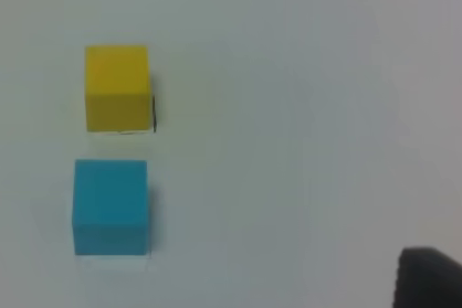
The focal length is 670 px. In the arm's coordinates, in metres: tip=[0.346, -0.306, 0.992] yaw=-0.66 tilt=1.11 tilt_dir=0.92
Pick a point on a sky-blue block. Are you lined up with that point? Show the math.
Sky-blue block: pixel (111, 206)
Spot straight below the gripper: below the picture
Error right in the picture: about -0.011 m
Error up in the picture: about 0.093 m
Picture right, in the arm's axes = (cos(yaw), sin(yaw)) = (cos(-0.66), sin(-0.66)) = (0.790, -0.613)
Picture up, in the arm's axes = (-sin(yaw), cos(yaw)) = (0.613, 0.790)
Move = error right * picture right + error up * picture up = -0.011 * (0.790, -0.613) + 0.093 * (0.613, 0.790) = (0.048, 0.080) m
Goal = tip + move = (0.346, -0.306) + (0.048, 0.080) = (0.394, -0.226) m
Distance to move = sqrt(0.048^2 + 0.080^2) = 0.093 m
Lined up (within 0.02 m)? 0.093 >= 0.02, so no
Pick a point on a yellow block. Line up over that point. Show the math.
Yellow block: pixel (116, 87)
Spot straight below the gripper: below the picture
Error right in the picture: about -0.009 m
Error up in the picture: about 0.150 m
Picture right, in the arm's axes = (cos(yaw), sin(yaw)) = (cos(-0.66), sin(-0.66)) = (0.790, -0.613)
Picture up, in the arm's axes = (-sin(yaw), cos(yaw)) = (0.613, 0.790)
Move = error right * picture right + error up * picture up = -0.009 * (0.790, -0.613) + 0.150 * (0.613, 0.790) = (0.085, 0.124) m
Goal = tip + move = (0.346, -0.306) + (0.085, 0.124) = (0.431, -0.182) m
Distance to move = sqrt(0.085^2 + 0.124^2) = 0.150 m
Already lined up (within 0.02 m)? 0.150 >= 0.02, so no
